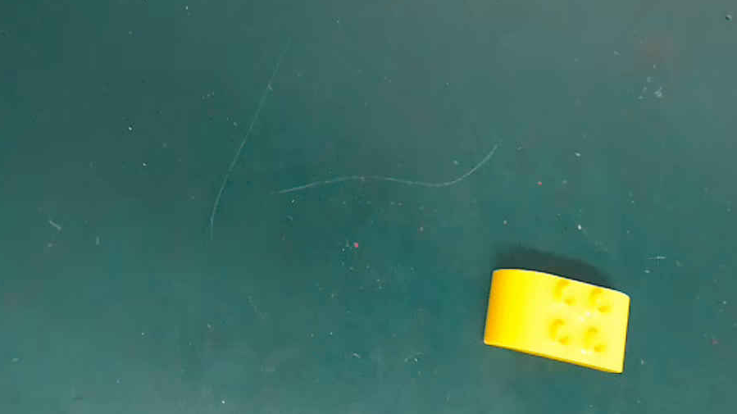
will need to grip the yellow square brick at pixel (x=560, y=319), how wide is it
A rough figure will do. Tell me briefly. 3 cm, roughly.
I'm curious how long the yellow square brick at pixel (x=560, y=319) is. A rough figure will do. Tell me briefly. My estimate is 6 cm.
Please tell me the depth of the yellow square brick at pixel (x=560, y=319) as seen from the camera. A rough figure will do. Tell me briefly. I'd estimate 23 cm.
